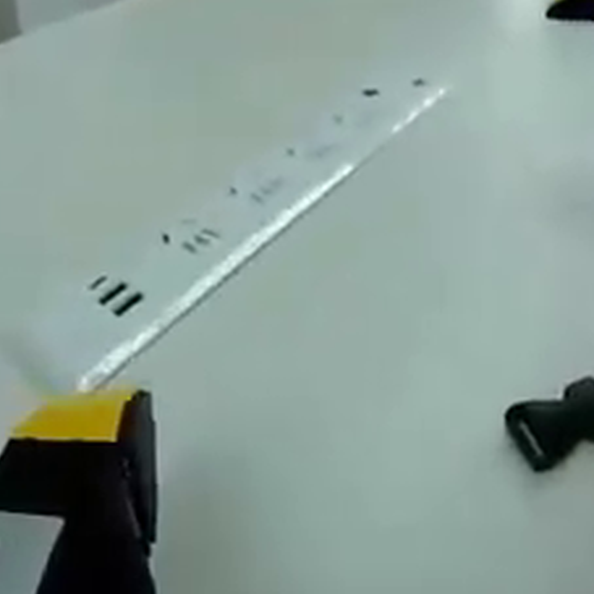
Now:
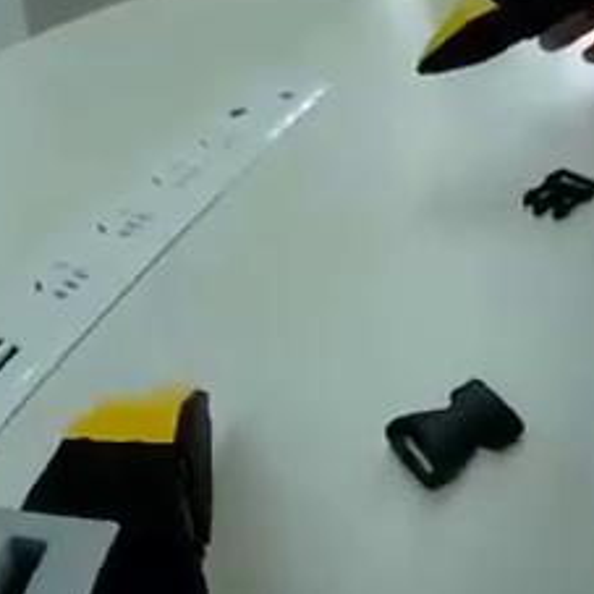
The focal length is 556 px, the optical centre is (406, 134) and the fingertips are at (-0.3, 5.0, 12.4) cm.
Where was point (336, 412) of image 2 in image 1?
[457, 392]
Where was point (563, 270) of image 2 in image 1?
out of view
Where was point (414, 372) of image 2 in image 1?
[532, 364]
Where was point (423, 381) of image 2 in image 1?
[539, 373]
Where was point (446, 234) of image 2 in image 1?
[567, 239]
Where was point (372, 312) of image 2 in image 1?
[496, 304]
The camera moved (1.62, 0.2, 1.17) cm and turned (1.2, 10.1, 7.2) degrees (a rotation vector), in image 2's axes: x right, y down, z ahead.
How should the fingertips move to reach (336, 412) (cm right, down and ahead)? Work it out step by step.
Same point in image 1: (457, 392)
Lens distortion: too large to triangulate
Estimated depth ~ 13.1 cm
Right of the camera ~ -1.8 cm
Down from the camera ~ 7.2 cm
From the fingertips = (right, down, depth) - fingertips = (-1.8, 7.2, 13.1) - (-0.3, 5.0, 12.4) = (-1.5, 2.2, 0.7) cm
Would the fingertips close on that exact spot? no
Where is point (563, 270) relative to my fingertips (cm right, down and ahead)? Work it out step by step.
Same point in image 1: out of view, so can't triangulate
Estimated depth ~ 17.5 cm
Right of the camera ~ 5.2 cm
Down from the camera ~ 4.5 cm
From the fingertips = (right, down, depth) - fingertips = (5.2, 4.5, 17.5) - (-0.3, 5.0, 12.4) = (5.5, -0.5, 5.1) cm
Would the fingertips close on that exact spot? no
